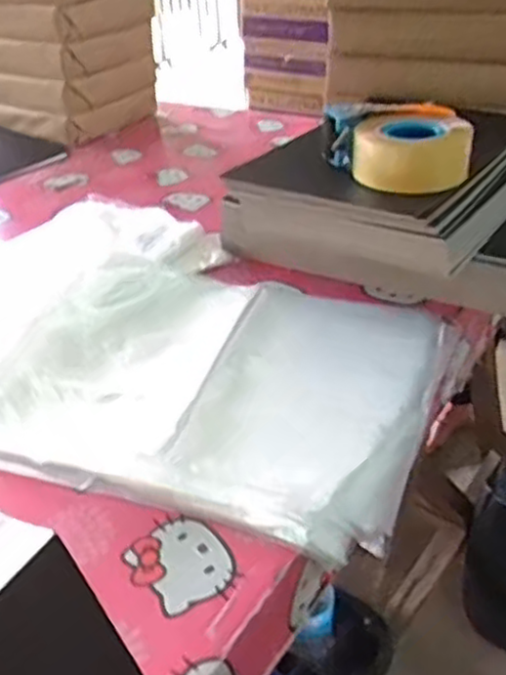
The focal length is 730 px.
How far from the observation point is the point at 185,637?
1.582ft

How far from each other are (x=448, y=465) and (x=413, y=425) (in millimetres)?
1262

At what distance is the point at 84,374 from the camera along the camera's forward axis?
71.8 cm

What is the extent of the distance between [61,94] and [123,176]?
228mm

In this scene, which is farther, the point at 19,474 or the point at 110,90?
the point at 110,90

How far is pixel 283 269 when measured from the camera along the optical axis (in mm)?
887

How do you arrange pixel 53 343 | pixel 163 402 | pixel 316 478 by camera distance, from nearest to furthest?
pixel 316 478 → pixel 163 402 → pixel 53 343

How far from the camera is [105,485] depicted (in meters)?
0.603

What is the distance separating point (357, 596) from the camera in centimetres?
111.2

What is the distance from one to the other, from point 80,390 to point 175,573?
239 millimetres

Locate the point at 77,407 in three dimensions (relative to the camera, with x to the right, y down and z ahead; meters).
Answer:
(-0.166, 0.067, 0.679)

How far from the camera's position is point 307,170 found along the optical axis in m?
0.856

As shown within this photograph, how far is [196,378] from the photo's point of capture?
71.0cm

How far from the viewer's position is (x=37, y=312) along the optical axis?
812 millimetres

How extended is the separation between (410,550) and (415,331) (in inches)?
25.82

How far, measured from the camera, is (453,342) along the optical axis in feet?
2.506

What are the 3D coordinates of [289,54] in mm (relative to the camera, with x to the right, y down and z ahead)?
(103, -807, 2094)

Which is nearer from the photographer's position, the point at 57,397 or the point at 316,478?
the point at 316,478

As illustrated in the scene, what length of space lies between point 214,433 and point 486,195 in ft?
1.953

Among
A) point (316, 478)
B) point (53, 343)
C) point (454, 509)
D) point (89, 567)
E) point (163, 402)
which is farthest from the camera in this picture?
point (454, 509)

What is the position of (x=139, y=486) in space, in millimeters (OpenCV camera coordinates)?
(-94, 124, 595)

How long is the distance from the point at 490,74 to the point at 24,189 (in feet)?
2.410

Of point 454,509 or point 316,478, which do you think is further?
point 454,509
